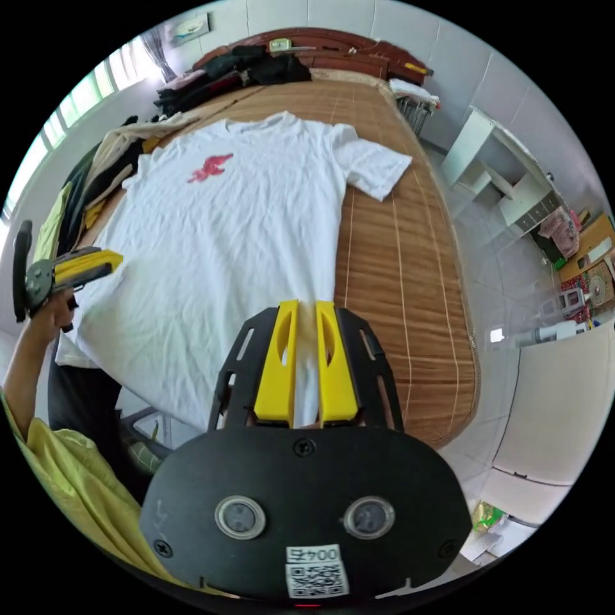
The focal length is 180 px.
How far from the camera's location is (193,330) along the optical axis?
6.28 inches

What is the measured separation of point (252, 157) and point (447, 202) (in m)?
0.39

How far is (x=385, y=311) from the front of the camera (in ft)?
0.58

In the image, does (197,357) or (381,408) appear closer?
(381,408)

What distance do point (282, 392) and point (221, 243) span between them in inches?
7.83

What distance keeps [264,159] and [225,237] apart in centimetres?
19.7

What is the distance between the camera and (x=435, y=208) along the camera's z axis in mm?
235

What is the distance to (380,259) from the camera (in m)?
0.20

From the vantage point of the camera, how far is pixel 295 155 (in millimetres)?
255

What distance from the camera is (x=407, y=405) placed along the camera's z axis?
0.14m

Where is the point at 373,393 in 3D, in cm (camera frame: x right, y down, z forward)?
(2.6, 3.2, 6.6)

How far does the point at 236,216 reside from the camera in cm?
21.0

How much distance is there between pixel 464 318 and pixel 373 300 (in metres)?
0.13

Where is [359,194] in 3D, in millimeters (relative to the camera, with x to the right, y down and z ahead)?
(79, -183, 235)

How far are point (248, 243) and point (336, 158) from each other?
235mm

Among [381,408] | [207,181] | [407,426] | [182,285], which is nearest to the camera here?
[381,408]

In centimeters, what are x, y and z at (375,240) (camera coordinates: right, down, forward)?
(8.6, -9.4, 21.1)

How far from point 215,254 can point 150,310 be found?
0.343 feet

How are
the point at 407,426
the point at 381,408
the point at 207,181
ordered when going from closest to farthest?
1. the point at 381,408
2. the point at 407,426
3. the point at 207,181

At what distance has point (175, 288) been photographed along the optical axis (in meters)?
0.17

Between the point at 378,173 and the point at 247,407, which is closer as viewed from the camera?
the point at 247,407

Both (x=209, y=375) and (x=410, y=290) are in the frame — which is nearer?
(x=209, y=375)

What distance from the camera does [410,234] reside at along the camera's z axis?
21.6 cm
